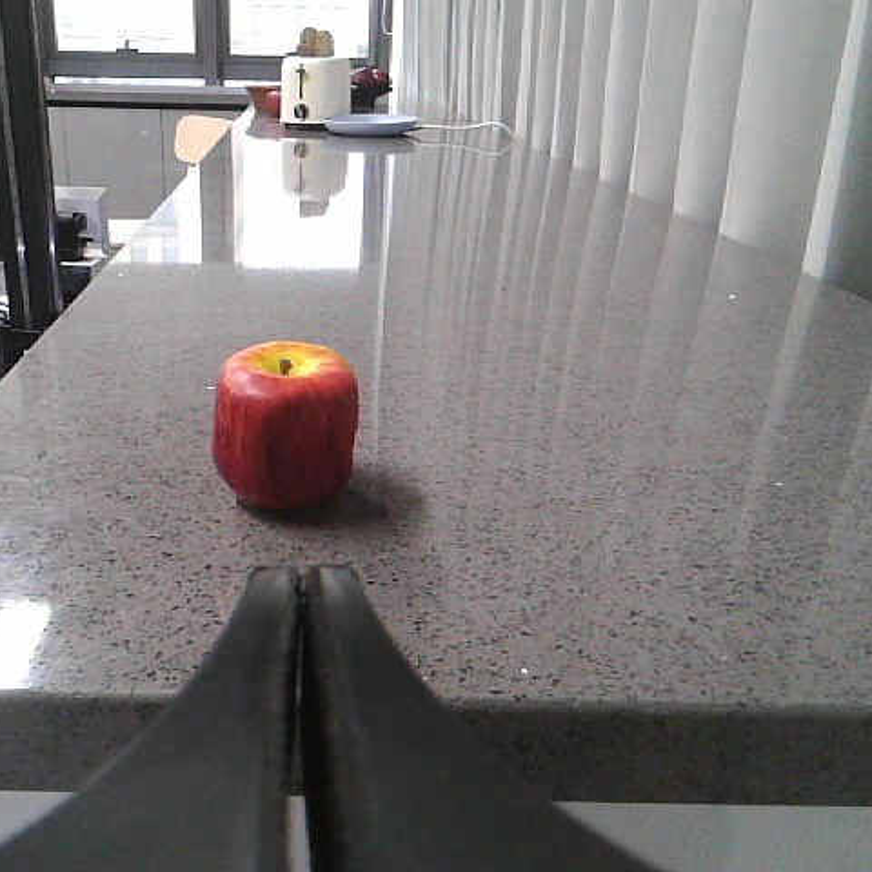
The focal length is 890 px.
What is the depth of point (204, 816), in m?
0.07
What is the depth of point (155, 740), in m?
0.08
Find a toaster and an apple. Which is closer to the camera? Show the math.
Toaster: at (318, 86), depth ~ 222.9 cm
Apple: at (284, 424), depth ~ 36.4 cm
Comparison: 36.4 < 222.9
Closer: apple
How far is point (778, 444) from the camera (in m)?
0.47
